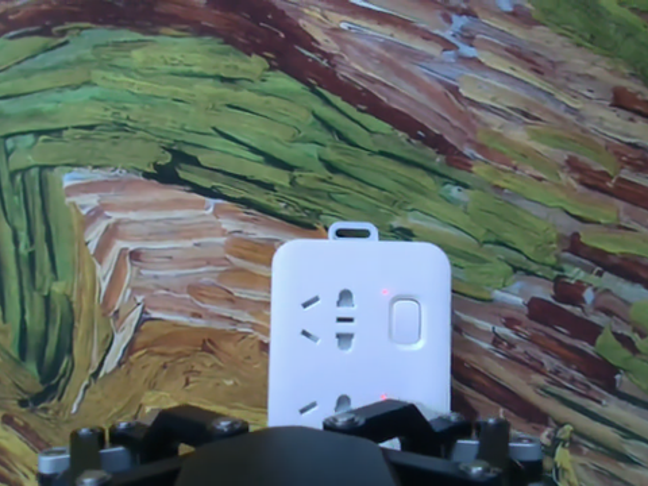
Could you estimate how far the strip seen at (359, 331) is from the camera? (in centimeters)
24.8 cm
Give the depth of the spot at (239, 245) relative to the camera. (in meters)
0.271 m
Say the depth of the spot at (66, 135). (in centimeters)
26.8 cm
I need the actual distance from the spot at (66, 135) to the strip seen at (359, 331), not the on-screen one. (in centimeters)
15.6 cm
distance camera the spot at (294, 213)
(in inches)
10.8 in
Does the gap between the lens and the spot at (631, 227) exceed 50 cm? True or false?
false
